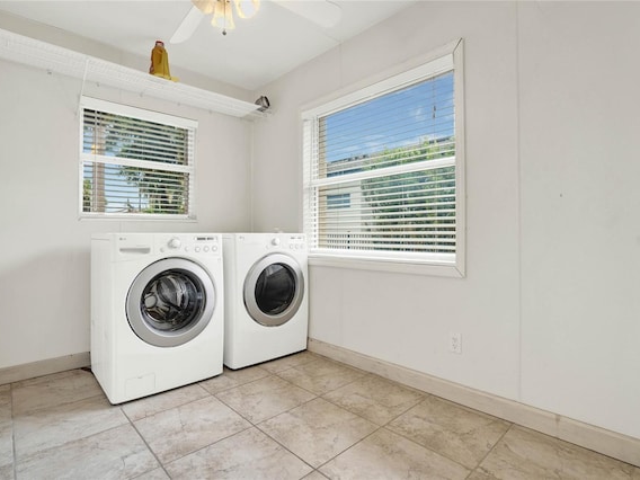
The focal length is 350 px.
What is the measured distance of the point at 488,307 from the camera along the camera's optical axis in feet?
6.06

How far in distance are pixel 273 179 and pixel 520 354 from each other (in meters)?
2.37

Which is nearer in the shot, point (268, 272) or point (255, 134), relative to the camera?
point (268, 272)

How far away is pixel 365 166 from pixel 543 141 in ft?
3.77

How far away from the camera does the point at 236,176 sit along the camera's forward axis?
336 centimetres

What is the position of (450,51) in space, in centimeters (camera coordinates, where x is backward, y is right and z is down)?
(-198, 73, -107)

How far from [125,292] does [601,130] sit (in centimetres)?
245

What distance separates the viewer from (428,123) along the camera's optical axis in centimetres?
218

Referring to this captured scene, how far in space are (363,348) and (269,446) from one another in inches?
41.2

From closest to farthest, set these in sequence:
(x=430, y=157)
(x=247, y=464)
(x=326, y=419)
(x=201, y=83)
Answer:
(x=247, y=464) → (x=326, y=419) → (x=430, y=157) → (x=201, y=83)

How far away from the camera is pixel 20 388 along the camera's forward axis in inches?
84.5

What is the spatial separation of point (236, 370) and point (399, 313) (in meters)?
1.20

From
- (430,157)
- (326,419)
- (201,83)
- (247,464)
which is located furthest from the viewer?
(201,83)

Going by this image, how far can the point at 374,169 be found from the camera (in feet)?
8.13

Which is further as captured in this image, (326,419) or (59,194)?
(59,194)

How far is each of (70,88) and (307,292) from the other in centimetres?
226

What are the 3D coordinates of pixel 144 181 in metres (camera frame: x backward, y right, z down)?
(-2.85, -1.44, -0.48)

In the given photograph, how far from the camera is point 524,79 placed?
67.8 inches

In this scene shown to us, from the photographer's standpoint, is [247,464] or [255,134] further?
[255,134]

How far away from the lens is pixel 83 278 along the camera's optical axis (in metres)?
2.51

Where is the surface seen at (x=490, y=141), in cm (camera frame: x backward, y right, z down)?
(-184, 89, -52)

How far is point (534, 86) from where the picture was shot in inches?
66.6

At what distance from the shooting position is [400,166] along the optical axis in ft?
7.50
